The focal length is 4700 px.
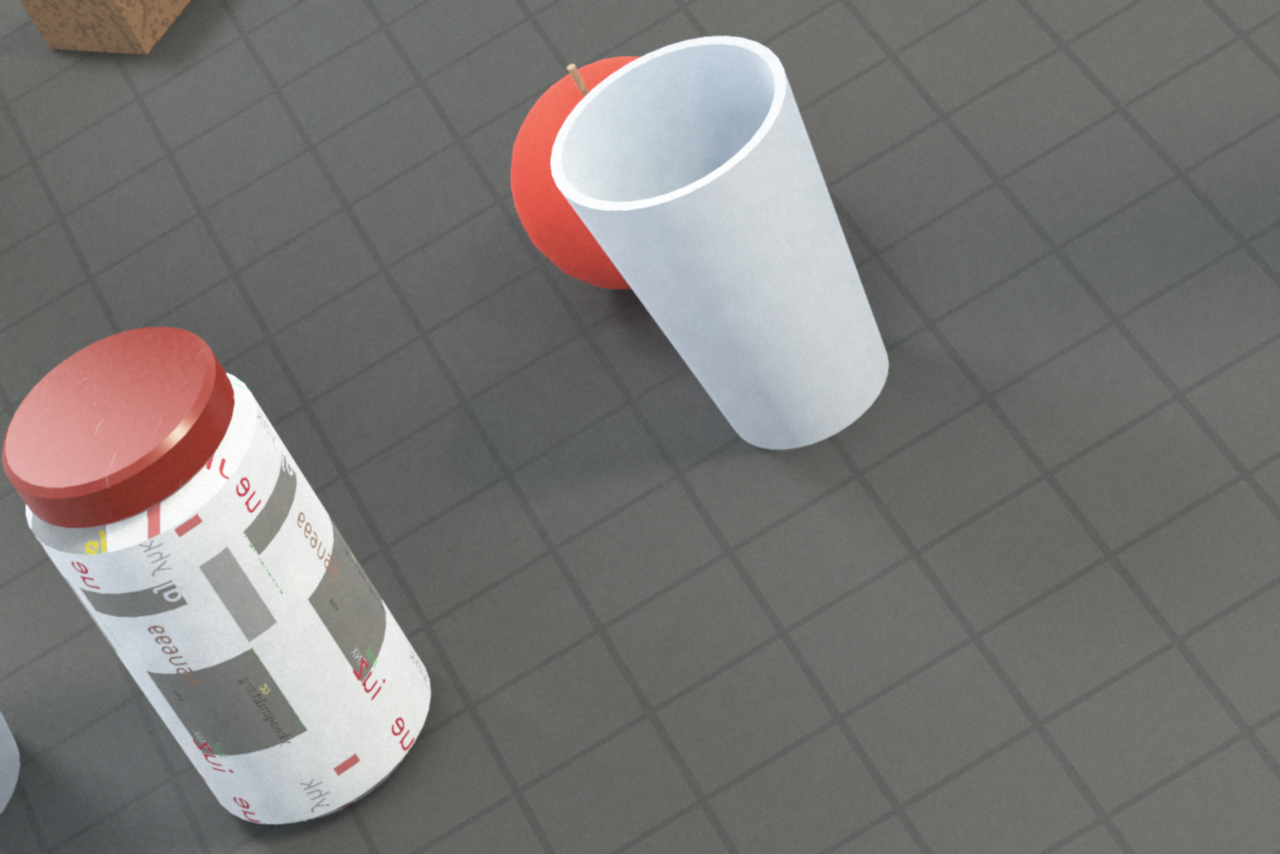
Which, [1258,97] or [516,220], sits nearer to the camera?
[1258,97]

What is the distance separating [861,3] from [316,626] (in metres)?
0.317

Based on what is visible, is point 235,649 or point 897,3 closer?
point 235,649

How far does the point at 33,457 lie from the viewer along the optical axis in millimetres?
1209

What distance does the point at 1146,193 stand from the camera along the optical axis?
1.320m

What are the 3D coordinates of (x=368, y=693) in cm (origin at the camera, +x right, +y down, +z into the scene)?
(-7.2, 7.1, 125.3)

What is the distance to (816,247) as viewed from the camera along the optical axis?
49.81 inches

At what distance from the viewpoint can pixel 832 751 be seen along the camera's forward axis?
1209 millimetres

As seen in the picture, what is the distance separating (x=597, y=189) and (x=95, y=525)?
17.6cm

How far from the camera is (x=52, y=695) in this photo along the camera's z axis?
1.359 metres

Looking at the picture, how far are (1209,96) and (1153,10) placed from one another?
0.165 feet

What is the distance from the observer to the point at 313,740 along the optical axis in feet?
4.093

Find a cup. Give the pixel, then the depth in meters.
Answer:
[727,235], 1.244 meters

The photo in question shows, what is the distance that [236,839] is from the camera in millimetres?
1280

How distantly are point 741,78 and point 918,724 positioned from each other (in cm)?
19.2

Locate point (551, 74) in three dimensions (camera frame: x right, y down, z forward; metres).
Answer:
(-0.028, -0.111, 1.484)

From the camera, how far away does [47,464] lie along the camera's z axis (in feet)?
3.951
